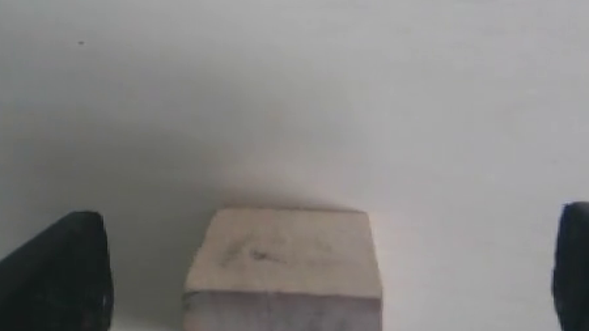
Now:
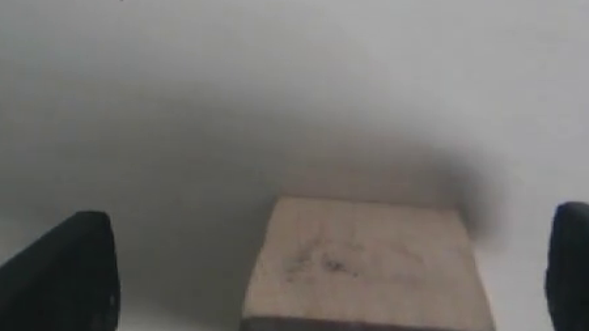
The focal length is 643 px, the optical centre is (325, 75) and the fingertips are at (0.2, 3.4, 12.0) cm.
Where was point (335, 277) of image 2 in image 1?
[260, 263]
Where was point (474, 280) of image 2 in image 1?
[371, 261]
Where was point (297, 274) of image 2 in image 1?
[230, 262]
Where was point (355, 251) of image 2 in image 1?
[277, 245]
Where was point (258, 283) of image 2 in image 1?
[197, 269]
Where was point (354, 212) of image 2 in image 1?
[278, 217]
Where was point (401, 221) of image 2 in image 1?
[317, 223]
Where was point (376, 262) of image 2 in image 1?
[294, 251]
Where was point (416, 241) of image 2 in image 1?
[327, 235]
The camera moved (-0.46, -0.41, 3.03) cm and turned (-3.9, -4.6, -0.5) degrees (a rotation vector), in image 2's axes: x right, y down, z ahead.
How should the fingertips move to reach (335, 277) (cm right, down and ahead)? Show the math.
Match in image 1: (260, 263)
Lens distortion: small
Without the rotation = (260, 263) rotated by (3.9, 4.6, 0.5) degrees = (311, 215)
Disparity in y = 215 - 277 = -62 px
Pixels from centre = 215 - 75 = 140 px
Depth = (focal length × move down - pixels from centre × move ahead) / disparity = (643 × (-0.41) - 140 × 3.03) / (-62) = (-263.63 - 424.2) / (-62) = -687.83 / (-62) = 11.1 cm
Right of the camera = (x - centre x) × depth / focal length = (335 - 325) × 11.1 / 643 = 0.2 cm
Down from the camera = (y - centre y) × depth / focal length = (277 - 75) × 11.1 / 643 = 3.5 cm
From the fingertips = (right, down, depth) - fingertips = (0.2, 3.5, 11.1) - (0.2, 3.4, 12.0) = (0.0, 0.1, -0.9) cm
Between the fingers? yes
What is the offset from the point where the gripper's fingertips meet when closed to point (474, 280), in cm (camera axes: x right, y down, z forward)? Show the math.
Match in image 1: (371, 261)
Lens distortion: small
Without the rotation = (371, 261) rotated by (3.9, 4.6, 0.5) degrees = (421, 216)
Disparity in y = 216 - 280 = -64 px
Pixels from centre = 216 - 75 = 141 px
Depth = (focal length × move down - pixels from centre × move ahead) / disparity = (643 × (-0.41) - 141 × 3.03) / (-64) = (-263.63 - 427.23) / (-64) = -690.86 / (-64) = 10.8 cm
Right of the camera = (x - centre x) × depth / focal length = (474 - 325) × 10.8 / 643 = 2.5 cm
Down from the camera = (y - centre y) × depth / focal length = (280 - 75) × 10.8 / 643 = 3.4 cm
From the fingertips = (right, down, depth) - fingertips = (2.5, 3.4, 10.8) - (0.2, 3.4, 12.0) = (2.3, 0.0, -1.2) cm
Between the fingers? maybe
